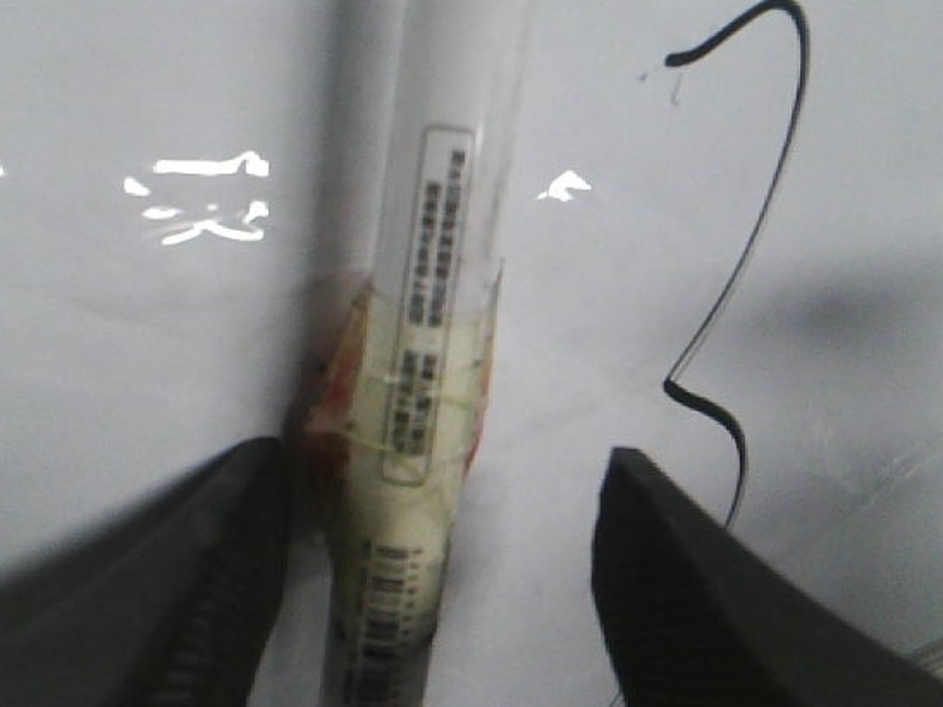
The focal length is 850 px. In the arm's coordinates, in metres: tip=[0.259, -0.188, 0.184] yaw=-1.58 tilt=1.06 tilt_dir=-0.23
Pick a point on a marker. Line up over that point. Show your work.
Marker: pixel (443, 229)
Spot straight below the gripper: (440, 504)
Offset right in the image ≈ -0.015 m
Offset up in the image ≈ 0.016 m
Image right, in the arm's axes = (cos(yaw), sin(yaw)) = (cos(-1.58), sin(-1.58)) = (-0.009, -1.000)
Image up, in the arm's axes = (-sin(yaw), cos(yaw)) = (1.000, -0.009)
Move = offset right * image right + offset up * image up = -0.015 * (-0.009, -1.000) + 0.016 * (1.000, -0.009) = (0.016, 0.015) m
Target = tip + move = (0.259, -0.188) + (0.016, 0.015) = (0.275, -0.173) m
Distance to move = sqrt(0.016^2 + 0.015^2) = 0.022 m
Lined up to begin with (within 0.02 m)? 0.022 >= 0.02, so no
